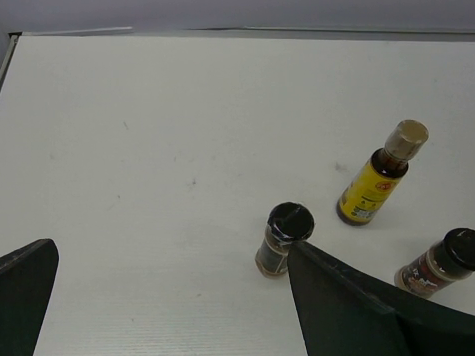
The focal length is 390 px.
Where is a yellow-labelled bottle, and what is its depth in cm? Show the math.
Pixel: (385, 168)
Opposite edges: (368, 162), (397, 183)
Size in the image = √((397 − 368)² + (183 − 162)²) = 36 px
Real size ≈ 3.5 cm
Depth = focal length × real size ÷ size in the image = 390 × 3.5 ÷ 36 = 37.9 cm
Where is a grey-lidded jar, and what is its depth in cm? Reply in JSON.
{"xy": [289, 223], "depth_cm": 34.4}
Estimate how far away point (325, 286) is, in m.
0.111
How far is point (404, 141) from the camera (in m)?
0.338
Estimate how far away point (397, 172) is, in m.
0.372
